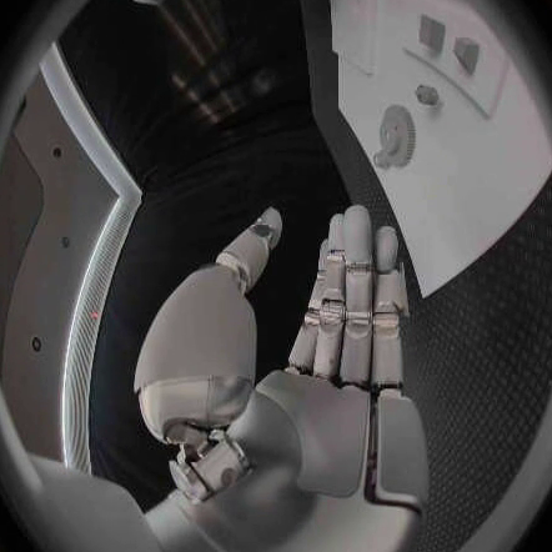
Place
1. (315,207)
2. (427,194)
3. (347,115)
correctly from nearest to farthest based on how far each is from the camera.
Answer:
(427,194) < (347,115) < (315,207)

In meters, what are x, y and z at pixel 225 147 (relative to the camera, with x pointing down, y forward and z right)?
(-0.927, 1.349, -0.463)

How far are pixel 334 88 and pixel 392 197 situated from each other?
0.301m

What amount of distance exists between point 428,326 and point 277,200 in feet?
3.141

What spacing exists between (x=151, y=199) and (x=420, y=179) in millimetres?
2213

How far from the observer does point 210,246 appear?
1.049 metres

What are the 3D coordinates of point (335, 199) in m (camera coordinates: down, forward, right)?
(-0.349, 0.895, 0.334)

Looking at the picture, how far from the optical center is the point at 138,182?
168.4 centimetres

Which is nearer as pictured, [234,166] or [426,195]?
[426,195]

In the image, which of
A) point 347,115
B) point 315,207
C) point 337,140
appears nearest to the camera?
point 347,115

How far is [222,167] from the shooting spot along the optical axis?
50.48 inches

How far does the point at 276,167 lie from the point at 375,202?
97.6 centimetres

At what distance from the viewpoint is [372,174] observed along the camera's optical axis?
0.252m

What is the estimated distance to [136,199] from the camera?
5.443 ft

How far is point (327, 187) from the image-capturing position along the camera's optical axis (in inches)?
36.63

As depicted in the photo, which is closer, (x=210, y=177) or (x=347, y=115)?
(x=347, y=115)

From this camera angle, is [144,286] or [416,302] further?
[144,286]

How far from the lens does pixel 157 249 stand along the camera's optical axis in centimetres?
123.2

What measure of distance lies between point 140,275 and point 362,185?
163.3 cm

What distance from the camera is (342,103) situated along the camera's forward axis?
0.290 m

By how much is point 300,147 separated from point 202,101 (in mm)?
847

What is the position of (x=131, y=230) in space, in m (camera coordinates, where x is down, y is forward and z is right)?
(-0.415, 1.528, -1.655)

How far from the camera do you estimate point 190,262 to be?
1062 millimetres
